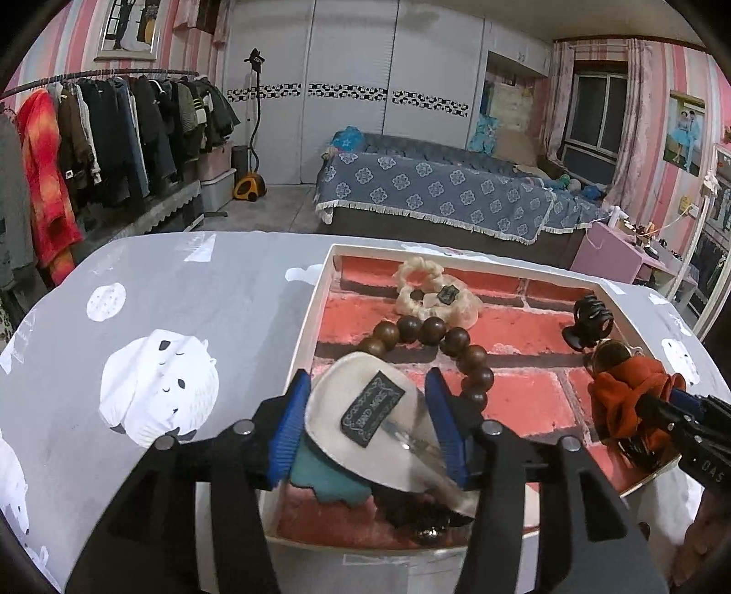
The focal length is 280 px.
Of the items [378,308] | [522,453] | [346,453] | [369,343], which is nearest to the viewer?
[522,453]

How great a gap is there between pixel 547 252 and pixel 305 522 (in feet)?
6.298

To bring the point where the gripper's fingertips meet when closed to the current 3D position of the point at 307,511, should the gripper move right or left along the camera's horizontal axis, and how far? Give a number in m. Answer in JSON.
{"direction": "left", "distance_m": 0.028}

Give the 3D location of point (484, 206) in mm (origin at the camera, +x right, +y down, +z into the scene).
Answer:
(632, -501, 1352)

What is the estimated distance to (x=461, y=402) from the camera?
0.302ft

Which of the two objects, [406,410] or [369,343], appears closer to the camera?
[406,410]

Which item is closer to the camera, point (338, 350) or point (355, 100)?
point (338, 350)

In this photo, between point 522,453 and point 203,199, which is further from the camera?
point 203,199

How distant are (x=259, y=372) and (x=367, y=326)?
0.092 metres

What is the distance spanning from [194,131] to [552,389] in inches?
87.81

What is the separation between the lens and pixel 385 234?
1.445 metres

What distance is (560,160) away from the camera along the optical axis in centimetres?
254.0

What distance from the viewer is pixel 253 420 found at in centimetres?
8.0

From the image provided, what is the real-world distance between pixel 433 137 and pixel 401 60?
104.6 centimetres

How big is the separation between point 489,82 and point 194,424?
4068mm

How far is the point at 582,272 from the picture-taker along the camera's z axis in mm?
1496

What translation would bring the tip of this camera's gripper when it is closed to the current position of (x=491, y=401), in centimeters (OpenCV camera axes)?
(8.8, 3.6, 4.3)

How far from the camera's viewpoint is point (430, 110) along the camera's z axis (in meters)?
2.685

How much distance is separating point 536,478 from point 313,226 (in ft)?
7.605

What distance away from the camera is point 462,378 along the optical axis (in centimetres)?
18.9

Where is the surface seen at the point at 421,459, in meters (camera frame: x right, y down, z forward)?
(0.023, 0.068, 0.104)

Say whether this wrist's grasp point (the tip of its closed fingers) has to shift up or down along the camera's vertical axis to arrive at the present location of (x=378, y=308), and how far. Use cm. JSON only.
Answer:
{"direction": "up", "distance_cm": 2.7}

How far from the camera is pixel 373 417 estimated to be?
11.5 centimetres

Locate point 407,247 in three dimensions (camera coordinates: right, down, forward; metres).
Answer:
(0.050, -0.064, 0.339)

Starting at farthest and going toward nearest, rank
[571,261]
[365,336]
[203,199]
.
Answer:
1. [203,199]
2. [571,261]
3. [365,336]

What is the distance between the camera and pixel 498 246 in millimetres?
1500

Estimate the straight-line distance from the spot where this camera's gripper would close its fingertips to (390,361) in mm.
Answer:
71
